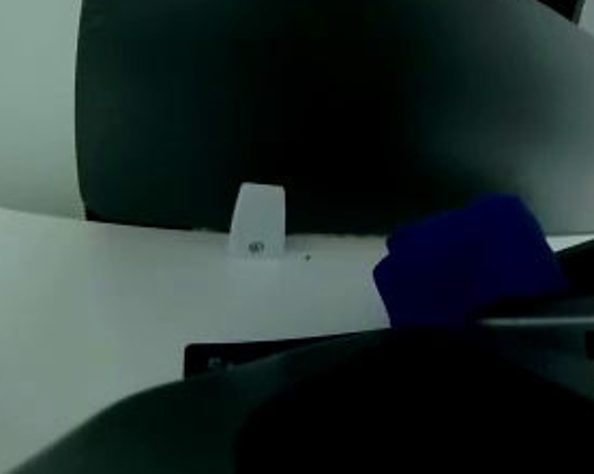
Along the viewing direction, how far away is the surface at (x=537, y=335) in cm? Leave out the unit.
10.6
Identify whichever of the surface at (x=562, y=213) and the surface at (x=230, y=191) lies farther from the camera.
surface at (x=562, y=213)
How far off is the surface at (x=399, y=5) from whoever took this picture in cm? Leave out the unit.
18.0
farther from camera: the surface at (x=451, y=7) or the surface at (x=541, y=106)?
surface at (x=541, y=106)
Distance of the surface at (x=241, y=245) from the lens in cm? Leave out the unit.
26.4
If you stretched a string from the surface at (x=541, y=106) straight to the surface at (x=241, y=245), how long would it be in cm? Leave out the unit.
30.0
